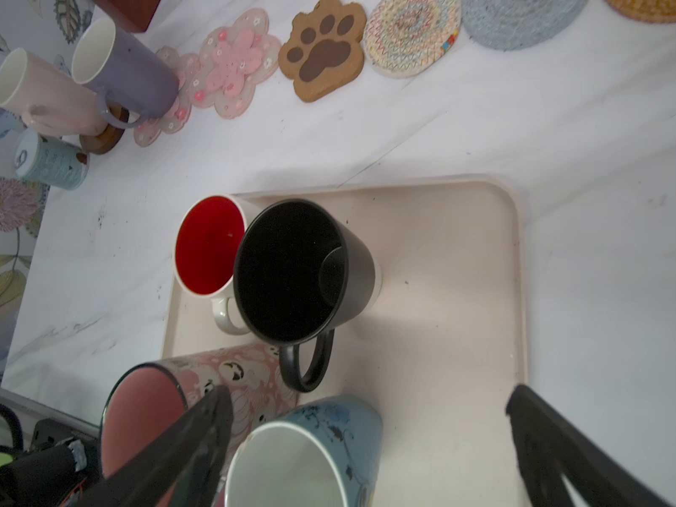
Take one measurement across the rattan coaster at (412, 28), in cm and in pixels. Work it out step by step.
True size ≈ 9.9 cm
Opposite edges: (363, 38), (454, 38)
Size in pixels = 454 - 363 = 91 px
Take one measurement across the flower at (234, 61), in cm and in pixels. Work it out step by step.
True size ≈ 9.4 cm
Opposite edges: (227, 97), (242, 30)
Size in pixels = sqrt((242 - 227)^2 + (97 - 30)^2) = 69 px
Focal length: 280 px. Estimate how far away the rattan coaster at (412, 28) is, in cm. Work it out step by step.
Distance = focal length * true size / size in pixels = 280 * 9.9 / 91 = 30.5 cm
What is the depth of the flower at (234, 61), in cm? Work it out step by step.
Distance = focal length * true size / size in pixels = 280 * 9.4 / 69 = 38.1 cm
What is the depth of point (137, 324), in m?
0.374
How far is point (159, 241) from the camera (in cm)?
38.7
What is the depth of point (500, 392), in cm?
21.7
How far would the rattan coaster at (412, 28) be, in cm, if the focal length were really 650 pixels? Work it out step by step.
Distance = focal length * true size / size in pixels = 650 * 9.9 / 91 = 70.7 cm
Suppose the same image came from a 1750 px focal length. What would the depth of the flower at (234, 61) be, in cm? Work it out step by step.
Distance = focal length * true size / size in pixels = 1750 * 9.4 / 69 = 238.4 cm
